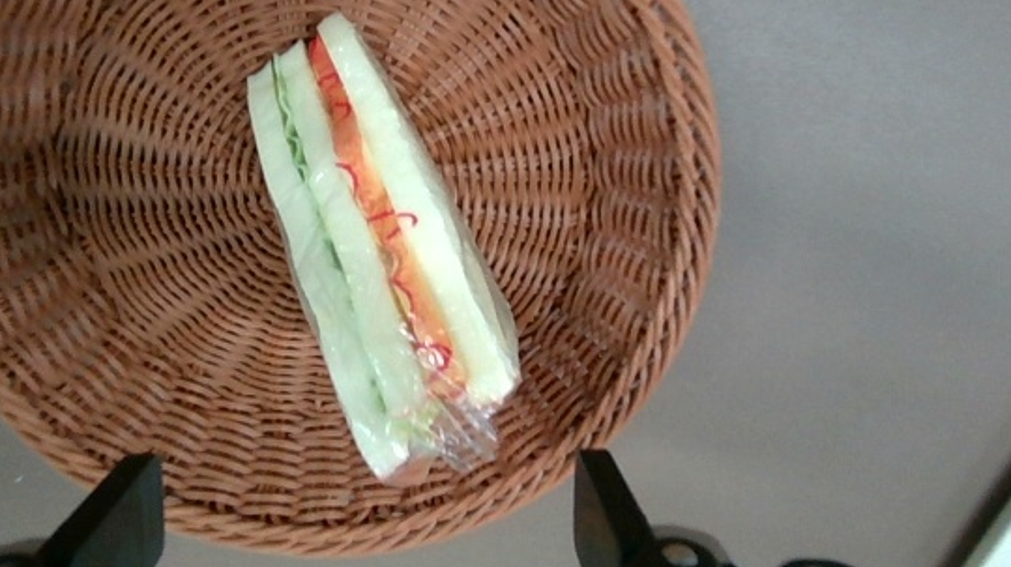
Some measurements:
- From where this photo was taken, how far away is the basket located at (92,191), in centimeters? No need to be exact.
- 29 centimeters.
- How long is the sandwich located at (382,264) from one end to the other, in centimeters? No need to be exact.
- 15 centimeters.
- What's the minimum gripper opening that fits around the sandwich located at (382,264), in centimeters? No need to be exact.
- 5 centimeters.
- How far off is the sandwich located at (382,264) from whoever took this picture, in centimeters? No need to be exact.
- 22 centimeters.
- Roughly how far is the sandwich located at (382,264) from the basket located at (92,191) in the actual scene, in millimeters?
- 152 millimeters.
